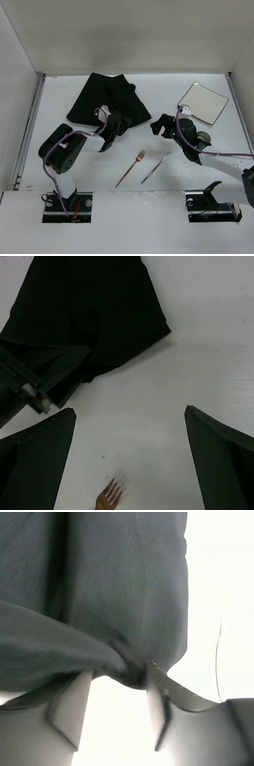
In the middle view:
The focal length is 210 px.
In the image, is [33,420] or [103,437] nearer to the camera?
[103,437]

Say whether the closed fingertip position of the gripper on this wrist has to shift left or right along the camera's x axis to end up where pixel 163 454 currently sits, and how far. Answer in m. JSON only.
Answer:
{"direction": "right", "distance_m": 0.041}

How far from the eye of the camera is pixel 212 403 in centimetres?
22.1

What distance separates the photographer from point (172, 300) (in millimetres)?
275

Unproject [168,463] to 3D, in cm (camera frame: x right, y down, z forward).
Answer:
(4.7, 9.2, 23.4)

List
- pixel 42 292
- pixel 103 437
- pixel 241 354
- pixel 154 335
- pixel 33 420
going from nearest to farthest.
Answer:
1. pixel 241 354
2. pixel 154 335
3. pixel 103 437
4. pixel 33 420
5. pixel 42 292

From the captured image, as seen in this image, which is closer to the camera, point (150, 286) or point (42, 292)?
point (150, 286)

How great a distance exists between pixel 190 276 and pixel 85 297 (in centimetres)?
18.1

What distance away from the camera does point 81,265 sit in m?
0.387

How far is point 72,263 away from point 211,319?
0.992 feet

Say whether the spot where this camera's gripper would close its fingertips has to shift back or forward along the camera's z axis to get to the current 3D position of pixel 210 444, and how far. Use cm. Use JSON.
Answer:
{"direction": "back", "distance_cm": 5.1}

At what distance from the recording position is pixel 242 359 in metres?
0.214

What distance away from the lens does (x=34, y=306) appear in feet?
1.429

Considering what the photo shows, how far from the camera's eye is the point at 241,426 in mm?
201

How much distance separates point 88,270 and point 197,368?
0.895 ft

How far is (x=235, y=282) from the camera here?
0.768 ft

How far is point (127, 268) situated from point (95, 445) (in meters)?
0.270

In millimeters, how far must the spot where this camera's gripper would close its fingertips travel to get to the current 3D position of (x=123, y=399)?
137

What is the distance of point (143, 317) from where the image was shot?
0.937ft

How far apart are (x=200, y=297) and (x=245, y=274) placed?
0.173 feet

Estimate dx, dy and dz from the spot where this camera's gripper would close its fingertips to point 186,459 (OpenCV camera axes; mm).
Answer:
(63, 63, 75)

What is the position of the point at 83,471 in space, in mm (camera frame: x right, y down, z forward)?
(-61, 125, 298)

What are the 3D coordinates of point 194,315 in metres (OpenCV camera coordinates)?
(0.083, -0.084, 0.254)

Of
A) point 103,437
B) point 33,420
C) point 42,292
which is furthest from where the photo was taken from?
point 42,292

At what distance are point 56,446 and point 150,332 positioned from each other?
19.8cm

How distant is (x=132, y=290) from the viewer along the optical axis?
0.306 meters

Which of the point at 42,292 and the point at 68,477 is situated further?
the point at 42,292
